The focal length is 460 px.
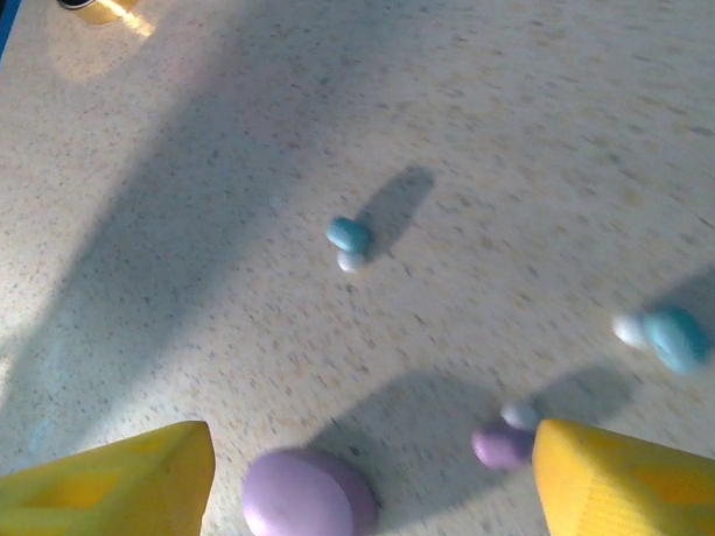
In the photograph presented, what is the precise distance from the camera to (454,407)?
185 millimetres

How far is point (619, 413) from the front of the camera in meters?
0.155

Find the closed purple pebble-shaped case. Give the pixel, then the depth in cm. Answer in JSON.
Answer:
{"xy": [307, 498], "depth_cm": 18.2}

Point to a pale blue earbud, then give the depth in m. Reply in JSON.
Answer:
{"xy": [345, 237], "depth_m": 0.211}

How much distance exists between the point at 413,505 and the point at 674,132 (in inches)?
6.88

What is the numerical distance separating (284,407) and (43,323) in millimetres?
252

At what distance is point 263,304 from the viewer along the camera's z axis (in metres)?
0.247

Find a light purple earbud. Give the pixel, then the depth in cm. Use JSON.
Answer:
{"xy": [500, 445], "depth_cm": 16.1}

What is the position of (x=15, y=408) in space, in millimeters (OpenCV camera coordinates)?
(-271, 112, 362)

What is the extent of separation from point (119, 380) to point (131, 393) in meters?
0.016

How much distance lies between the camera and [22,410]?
1.169 ft

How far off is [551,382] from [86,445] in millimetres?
300

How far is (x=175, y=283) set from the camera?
0.287m

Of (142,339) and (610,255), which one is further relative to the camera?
(142,339)

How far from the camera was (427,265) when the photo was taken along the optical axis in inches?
7.96

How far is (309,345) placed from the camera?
0.227 meters

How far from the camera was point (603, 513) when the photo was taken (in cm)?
6.6

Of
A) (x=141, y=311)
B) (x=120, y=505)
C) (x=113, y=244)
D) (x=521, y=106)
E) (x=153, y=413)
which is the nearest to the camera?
(x=120, y=505)

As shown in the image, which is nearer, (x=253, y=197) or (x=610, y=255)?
(x=610, y=255)

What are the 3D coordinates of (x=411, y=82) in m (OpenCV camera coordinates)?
(0.026, -0.091, 0.223)
